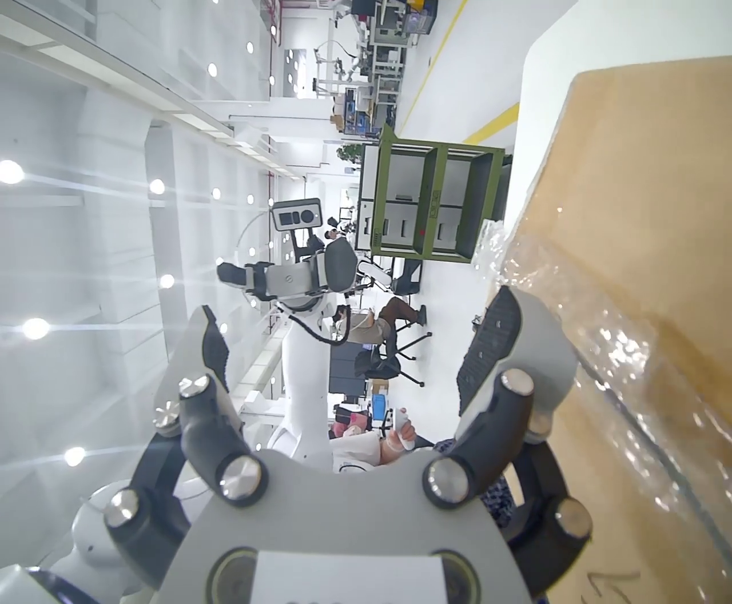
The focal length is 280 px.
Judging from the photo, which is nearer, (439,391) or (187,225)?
(439,391)

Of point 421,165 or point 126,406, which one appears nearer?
point 421,165

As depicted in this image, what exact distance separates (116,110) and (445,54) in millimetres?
4208

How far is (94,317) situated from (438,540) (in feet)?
16.943

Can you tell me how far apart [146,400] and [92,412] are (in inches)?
33.45

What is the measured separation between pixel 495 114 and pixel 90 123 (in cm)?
463.5

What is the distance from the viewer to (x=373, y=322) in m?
2.877

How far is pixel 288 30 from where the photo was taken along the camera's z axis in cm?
509.0

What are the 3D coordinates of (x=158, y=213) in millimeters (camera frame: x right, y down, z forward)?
(-3250, -1272, 4332)

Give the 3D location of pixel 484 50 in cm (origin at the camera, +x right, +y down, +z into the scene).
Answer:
(94.5, -178.7, 188.5)

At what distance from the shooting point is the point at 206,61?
4.146 meters

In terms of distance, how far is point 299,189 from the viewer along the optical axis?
642.0cm

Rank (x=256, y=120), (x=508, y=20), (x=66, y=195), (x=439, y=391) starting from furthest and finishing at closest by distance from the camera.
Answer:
(x=256, y=120) > (x=66, y=195) > (x=439, y=391) > (x=508, y=20)

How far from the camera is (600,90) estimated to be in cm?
11.1

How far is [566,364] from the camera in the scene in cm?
7.2

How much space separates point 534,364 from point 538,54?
1.813 feet

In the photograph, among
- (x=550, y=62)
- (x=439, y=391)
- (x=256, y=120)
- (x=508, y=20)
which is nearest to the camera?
(x=550, y=62)

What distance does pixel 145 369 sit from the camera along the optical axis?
443.7 centimetres

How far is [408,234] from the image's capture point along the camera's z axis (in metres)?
1.767

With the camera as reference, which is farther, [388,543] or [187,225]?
[187,225]

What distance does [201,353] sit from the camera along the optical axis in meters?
0.091

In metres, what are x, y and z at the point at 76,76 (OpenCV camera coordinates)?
(-3.152, -2.420, 2.688)

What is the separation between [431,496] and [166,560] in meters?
0.055
